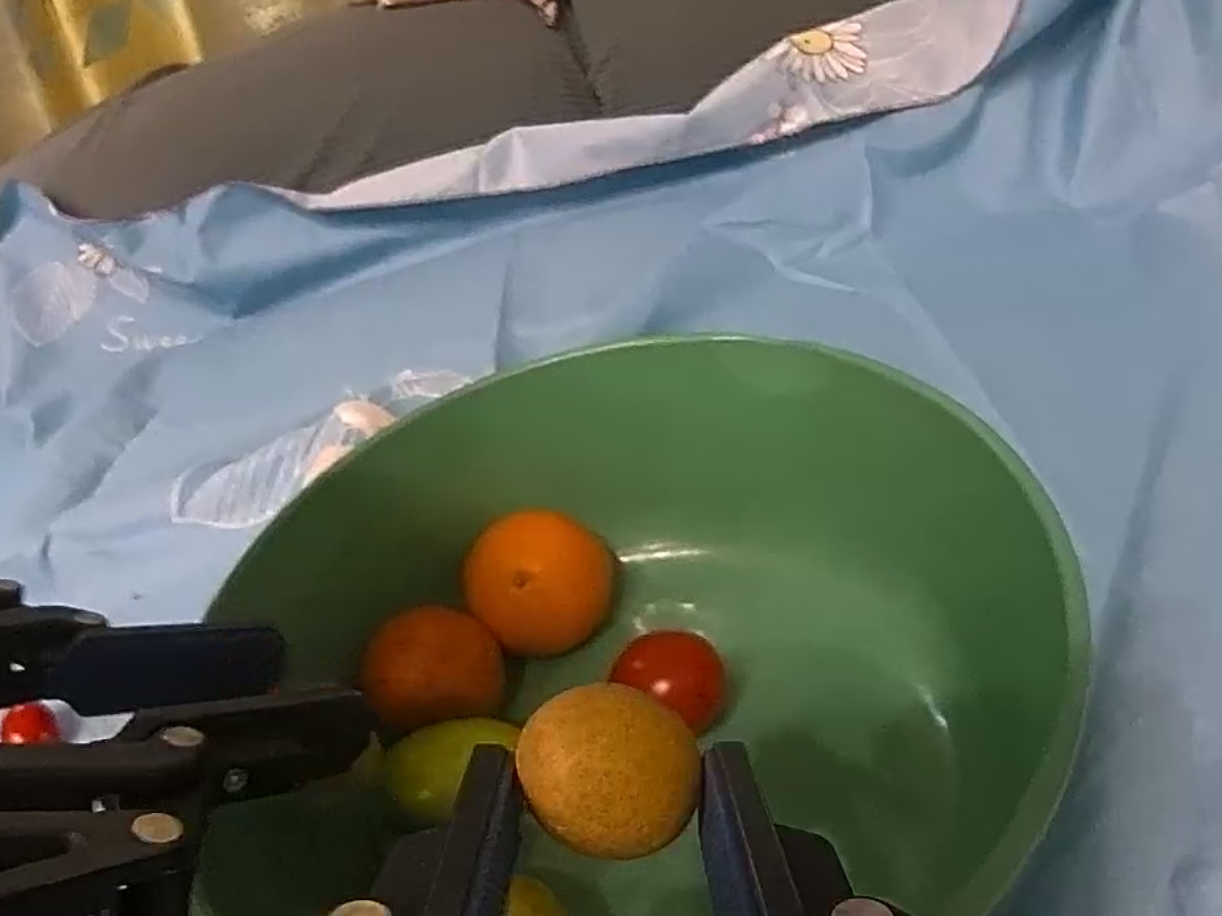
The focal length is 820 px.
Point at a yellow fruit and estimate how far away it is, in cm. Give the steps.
Position in the image: (605, 762)
Edges: (526, 725), (689, 816)
Span in pixels = √((689 − 526)² + (816 − 725)²) = 187 px
Actual span ≈ 2.7 cm
Distance = focal length × actual span / span in pixels = 820 × 2.7 / 187 = 11.8 cm
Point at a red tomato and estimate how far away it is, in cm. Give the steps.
Position in the image: (678, 667)
Edges: (630, 642), (723, 700)
Span in pixels = √((723 − 630)² + (700 − 642)²) = 110 px
Actual span ≈ 3.0 cm
Distance = focal length × actual span / span in pixels = 820 × 3.0 / 110 = 22.4 cm
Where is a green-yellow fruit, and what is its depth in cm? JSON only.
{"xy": [429, 762], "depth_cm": 20.4}
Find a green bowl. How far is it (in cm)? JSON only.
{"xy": [876, 572], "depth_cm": 22.3}
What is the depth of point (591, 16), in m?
0.505
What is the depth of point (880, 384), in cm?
20.2
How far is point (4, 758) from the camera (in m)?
0.090
